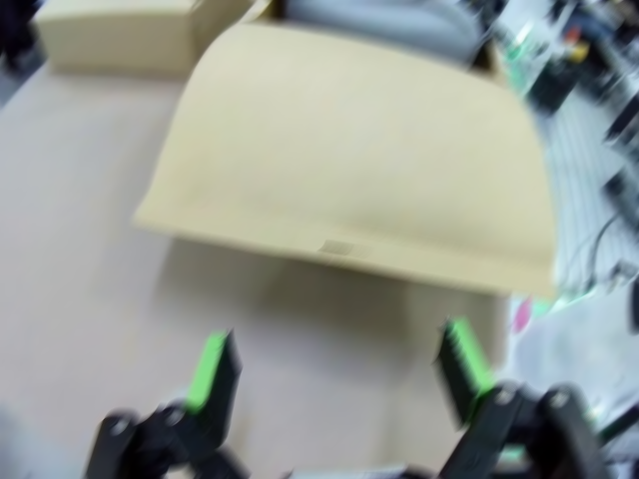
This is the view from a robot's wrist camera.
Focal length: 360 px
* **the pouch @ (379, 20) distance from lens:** 11.4 in.
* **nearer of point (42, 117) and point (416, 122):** Point (416, 122).
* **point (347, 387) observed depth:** 9.0 in.
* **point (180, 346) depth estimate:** 8.9 in.
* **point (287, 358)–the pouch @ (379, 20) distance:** 11.8 in.
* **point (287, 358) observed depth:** 9.2 in.
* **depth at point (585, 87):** 28.1 in.
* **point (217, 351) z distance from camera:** 4.7 in.
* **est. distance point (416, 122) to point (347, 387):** 7.1 in.
